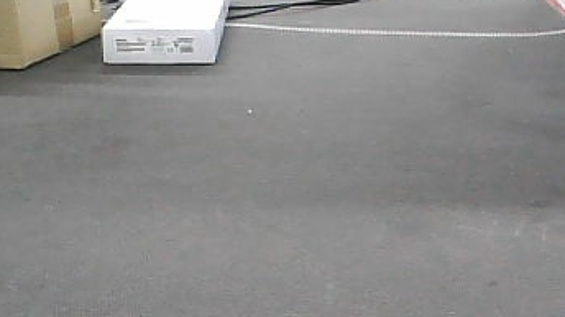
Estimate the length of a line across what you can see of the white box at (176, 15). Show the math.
Actual span ≈ 14.7 cm
Endpoints: (114, 15), (225, 15)
Span in pixels = 225 - 114 = 111 px
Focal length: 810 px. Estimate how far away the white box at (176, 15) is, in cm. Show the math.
Distance = focal length · actual span / span in pixels = 810 · 14.7 / 111 = 107.3 cm
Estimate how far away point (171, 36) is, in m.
1.035
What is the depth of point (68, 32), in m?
1.091
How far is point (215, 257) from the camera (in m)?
0.550
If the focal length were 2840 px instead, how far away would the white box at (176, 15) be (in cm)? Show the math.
Distance = focal length · actual span / span in pixels = 2840 · 14.7 / 111 = 376.1 cm
